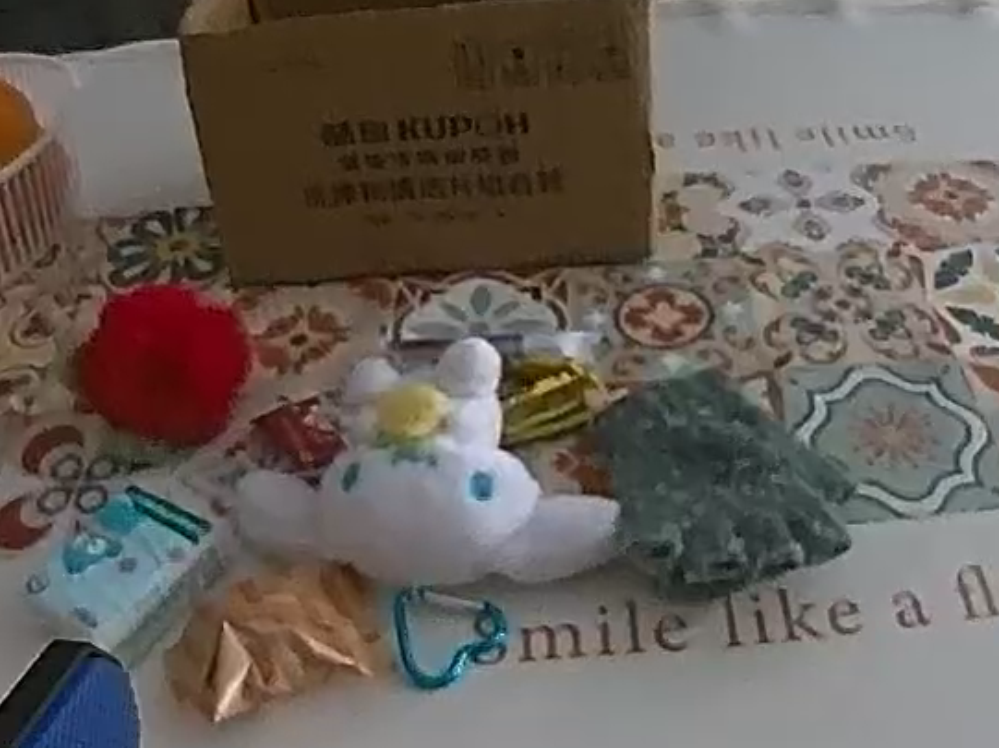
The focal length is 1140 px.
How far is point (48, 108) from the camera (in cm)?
70.5
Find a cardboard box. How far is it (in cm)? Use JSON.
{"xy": [410, 93], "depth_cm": 53.4}
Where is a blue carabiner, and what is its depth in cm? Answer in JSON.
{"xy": [482, 610], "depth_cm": 41.9}
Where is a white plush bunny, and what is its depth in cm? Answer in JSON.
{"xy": [420, 501], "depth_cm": 40.6}
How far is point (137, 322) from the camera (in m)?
0.47
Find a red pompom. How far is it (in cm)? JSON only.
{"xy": [165, 359], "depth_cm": 47.1}
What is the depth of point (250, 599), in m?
0.39
